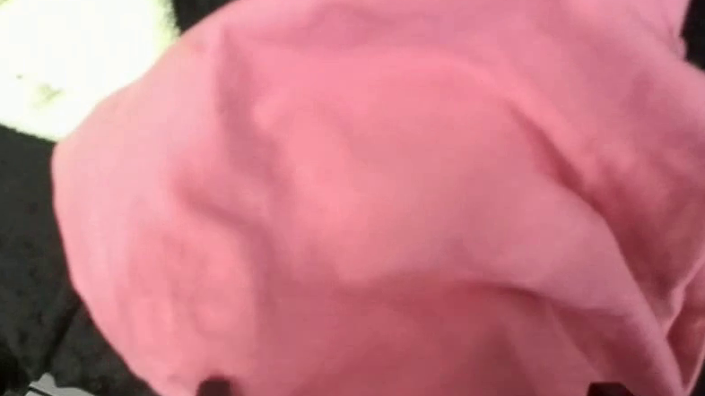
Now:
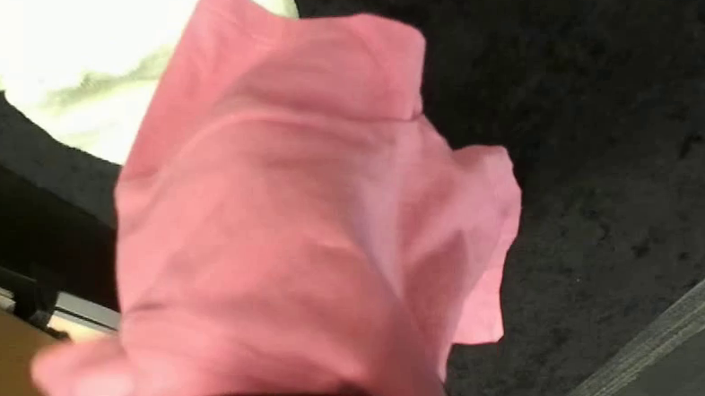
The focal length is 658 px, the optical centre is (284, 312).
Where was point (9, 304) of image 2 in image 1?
out of view
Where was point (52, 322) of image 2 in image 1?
out of view
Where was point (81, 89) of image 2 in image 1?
out of view
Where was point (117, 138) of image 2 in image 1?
out of view
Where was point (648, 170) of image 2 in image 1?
out of view
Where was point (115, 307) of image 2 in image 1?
[102, 390]
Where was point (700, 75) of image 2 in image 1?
out of view
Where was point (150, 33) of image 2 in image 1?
out of view
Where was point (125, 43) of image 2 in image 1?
out of view
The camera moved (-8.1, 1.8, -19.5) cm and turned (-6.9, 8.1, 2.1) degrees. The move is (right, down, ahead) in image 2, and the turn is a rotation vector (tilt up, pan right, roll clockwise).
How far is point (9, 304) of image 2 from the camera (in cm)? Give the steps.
Same point in image 1: out of view, so can't triangulate
Estimated depth ≈ 91.7 cm
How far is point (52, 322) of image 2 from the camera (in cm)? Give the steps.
Same point in image 1: out of view, so can't triangulate
Estimated depth ≈ 91.3 cm
